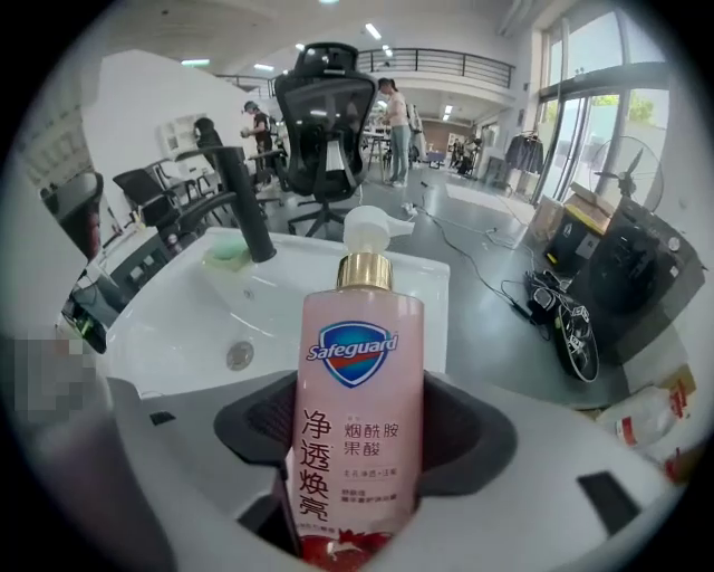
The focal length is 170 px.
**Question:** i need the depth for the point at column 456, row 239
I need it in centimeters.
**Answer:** 117.3 centimeters

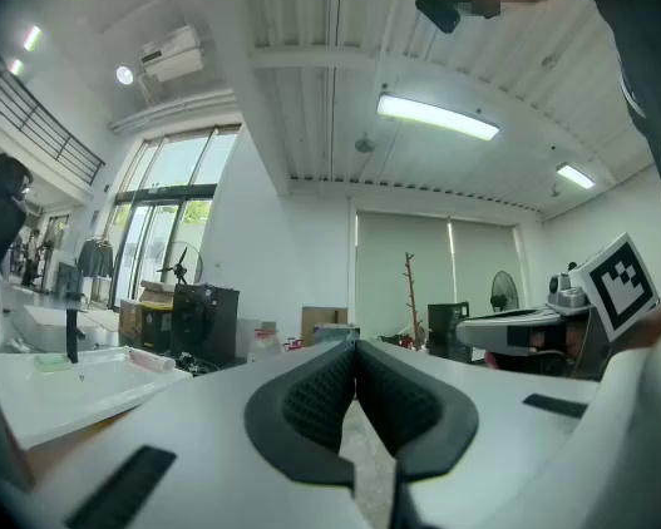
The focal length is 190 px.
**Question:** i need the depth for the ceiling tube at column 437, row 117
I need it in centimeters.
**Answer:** 127.4 centimeters

